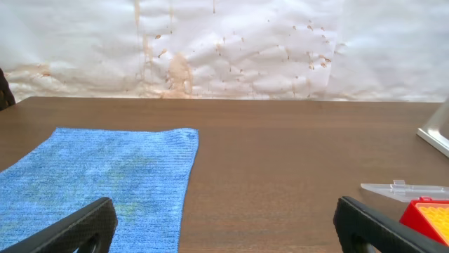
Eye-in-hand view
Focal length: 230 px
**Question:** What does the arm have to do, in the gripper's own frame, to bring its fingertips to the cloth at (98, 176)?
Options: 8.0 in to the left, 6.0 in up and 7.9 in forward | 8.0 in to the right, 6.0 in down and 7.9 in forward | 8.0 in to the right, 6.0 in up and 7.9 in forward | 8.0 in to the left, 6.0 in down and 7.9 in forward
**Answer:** 8.0 in to the left, 6.0 in down and 7.9 in forward

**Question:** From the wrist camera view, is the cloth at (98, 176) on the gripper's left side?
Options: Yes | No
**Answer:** Yes

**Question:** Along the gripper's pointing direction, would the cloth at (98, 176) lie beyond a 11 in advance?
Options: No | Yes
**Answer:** No

